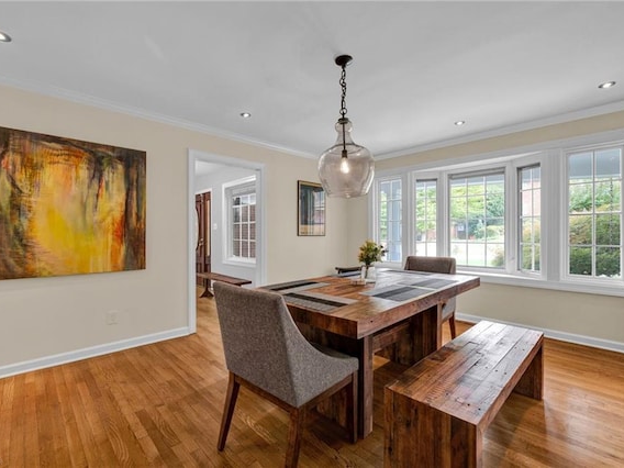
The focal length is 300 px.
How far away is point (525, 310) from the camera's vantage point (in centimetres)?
349

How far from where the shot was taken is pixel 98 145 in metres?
2.72

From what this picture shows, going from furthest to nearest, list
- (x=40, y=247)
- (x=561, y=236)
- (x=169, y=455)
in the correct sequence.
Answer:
(x=561, y=236) > (x=40, y=247) > (x=169, y=455)

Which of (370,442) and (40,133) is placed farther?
(40,133)

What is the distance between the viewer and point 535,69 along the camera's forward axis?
2.33 metres

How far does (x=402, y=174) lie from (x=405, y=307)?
322 cm

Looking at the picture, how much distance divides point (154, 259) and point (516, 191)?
4.22 meters

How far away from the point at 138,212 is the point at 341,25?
2.45m

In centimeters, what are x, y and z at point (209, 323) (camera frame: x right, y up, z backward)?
(-130, -112, -375)

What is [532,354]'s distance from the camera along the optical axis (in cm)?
196

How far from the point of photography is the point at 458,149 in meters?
3.99

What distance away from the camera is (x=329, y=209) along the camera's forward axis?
16.4ft

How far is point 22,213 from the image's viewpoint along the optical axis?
235cm

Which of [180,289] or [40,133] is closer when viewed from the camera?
[40,133]

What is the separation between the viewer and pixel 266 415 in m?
1.93

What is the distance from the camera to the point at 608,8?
1.71 metres

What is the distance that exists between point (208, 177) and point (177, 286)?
3.62 meters

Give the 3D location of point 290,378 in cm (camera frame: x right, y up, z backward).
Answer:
(-10, -66, -138)

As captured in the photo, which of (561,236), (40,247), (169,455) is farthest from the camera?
(561,236)

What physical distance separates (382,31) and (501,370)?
81.5 inches

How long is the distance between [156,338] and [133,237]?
1087 mm

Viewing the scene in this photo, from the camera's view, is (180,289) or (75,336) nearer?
(75,336)

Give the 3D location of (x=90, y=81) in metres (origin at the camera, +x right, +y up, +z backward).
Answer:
(-1.80, 1.23, -2.39)
